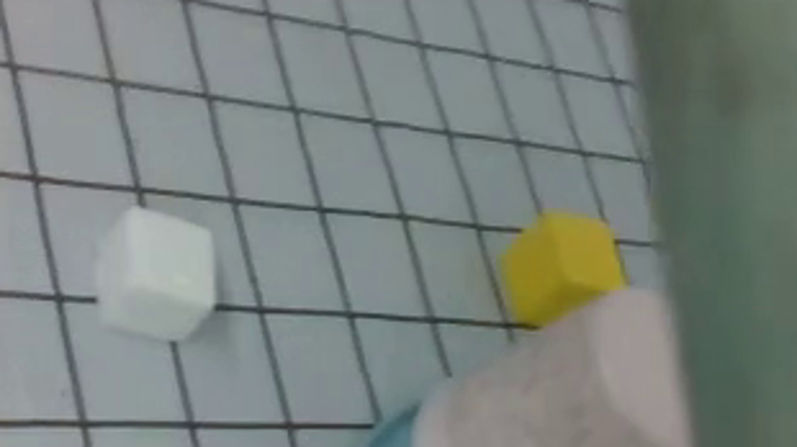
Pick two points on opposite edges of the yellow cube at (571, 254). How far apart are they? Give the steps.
Actual size ≈ 4.9 cm
Edge pixels: (505, 289), (610, 235)
Size in pixels = √((610 − 505)² + (289 − 235)²) = 118 px
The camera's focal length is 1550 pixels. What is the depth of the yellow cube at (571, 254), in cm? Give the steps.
Distance = focal length × actual size ÷ size in pixels = 1550 × 4.9 ÷ 118 = 64.4 cm
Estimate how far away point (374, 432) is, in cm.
56.4
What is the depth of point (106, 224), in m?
0.557
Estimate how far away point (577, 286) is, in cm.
62.0
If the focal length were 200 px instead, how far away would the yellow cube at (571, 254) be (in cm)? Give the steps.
Distance = focal length × actual size ÷ size in pixels = 200 × 4.9 ÷ 118 = 8.3 cm
